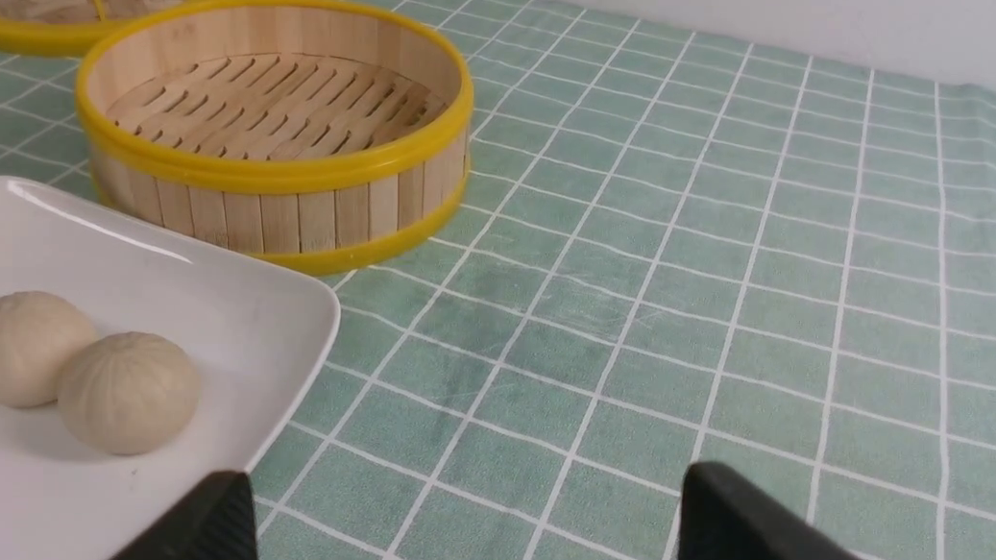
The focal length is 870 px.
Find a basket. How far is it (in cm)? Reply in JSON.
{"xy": [278, 106], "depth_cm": 55.5}
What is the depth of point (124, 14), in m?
0.66
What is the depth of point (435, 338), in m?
0.43
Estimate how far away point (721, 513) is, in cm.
10.1
